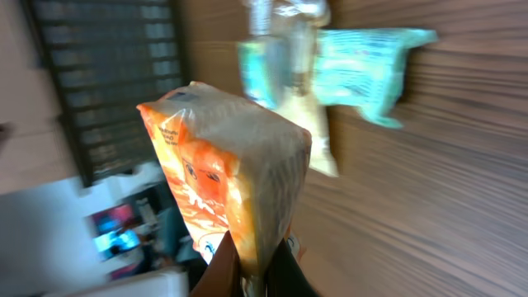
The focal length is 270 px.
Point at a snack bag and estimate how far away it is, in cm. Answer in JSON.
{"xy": [361, 54], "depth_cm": 20.6}
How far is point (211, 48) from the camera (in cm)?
49.1
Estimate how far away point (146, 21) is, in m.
0.508
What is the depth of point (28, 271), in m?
2.769
